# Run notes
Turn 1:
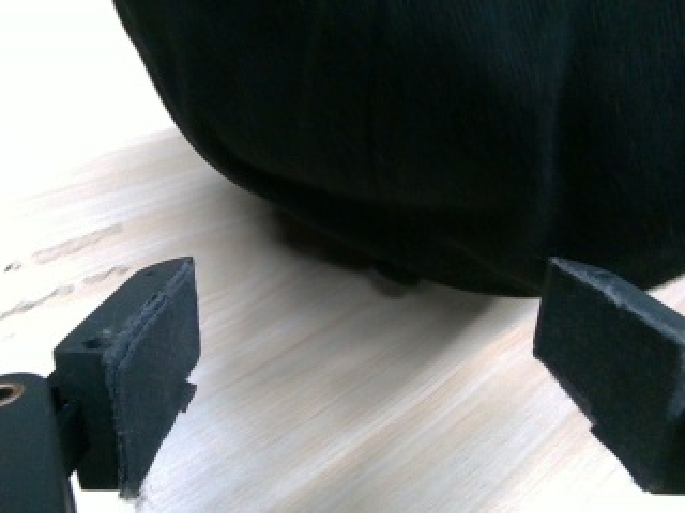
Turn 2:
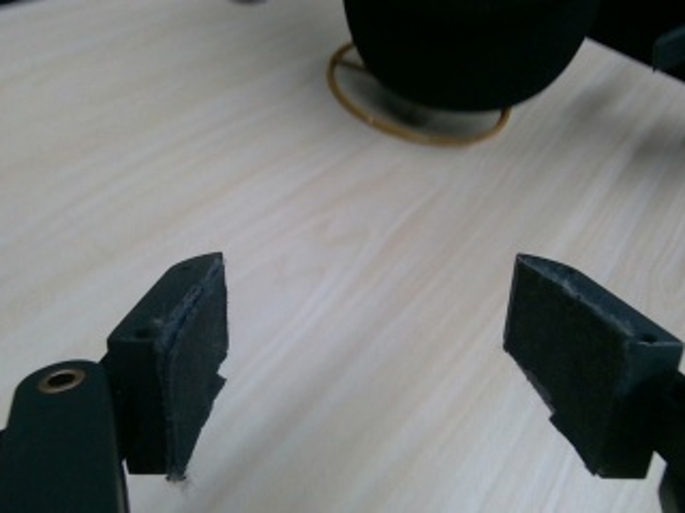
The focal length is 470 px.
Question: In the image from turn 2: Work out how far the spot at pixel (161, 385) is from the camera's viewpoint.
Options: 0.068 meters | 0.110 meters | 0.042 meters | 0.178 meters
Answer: 0.068 meters

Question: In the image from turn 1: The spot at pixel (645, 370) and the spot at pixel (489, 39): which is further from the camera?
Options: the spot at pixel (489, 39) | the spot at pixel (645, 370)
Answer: the spot at pixel (489, 39)

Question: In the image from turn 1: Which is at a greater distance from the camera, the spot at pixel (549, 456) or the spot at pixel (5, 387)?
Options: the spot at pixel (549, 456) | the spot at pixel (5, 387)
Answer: the spot at pixel (549, 456)

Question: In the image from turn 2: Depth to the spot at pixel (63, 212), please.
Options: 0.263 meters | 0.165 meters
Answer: 0.263 meters

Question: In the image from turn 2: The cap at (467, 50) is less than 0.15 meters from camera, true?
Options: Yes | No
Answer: No

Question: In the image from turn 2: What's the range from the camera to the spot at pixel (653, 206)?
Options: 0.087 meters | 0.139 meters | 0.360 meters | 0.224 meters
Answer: 0.360 meters

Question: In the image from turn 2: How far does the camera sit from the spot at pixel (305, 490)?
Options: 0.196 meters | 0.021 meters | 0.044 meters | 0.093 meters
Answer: 0.196 meters

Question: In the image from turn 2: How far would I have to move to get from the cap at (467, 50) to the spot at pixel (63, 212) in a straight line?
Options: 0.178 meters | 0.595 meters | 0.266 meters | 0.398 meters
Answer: 0.266 meters

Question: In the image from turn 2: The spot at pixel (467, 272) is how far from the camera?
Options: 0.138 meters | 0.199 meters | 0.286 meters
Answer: 0.286 meters

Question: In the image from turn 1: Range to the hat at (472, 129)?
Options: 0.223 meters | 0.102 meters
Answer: 0.102 meters

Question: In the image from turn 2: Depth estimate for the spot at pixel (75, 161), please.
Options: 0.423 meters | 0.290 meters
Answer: 0.290 meters

